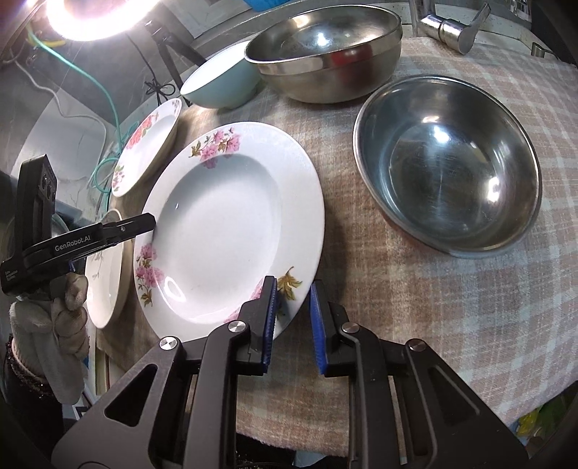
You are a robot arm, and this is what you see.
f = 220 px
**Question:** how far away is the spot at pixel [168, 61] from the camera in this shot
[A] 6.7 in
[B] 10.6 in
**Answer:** B

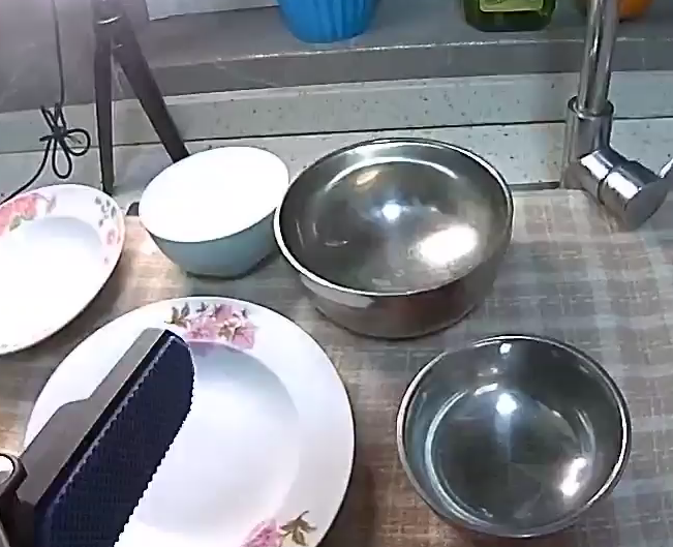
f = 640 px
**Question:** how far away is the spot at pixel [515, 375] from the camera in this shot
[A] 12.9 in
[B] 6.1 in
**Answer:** A

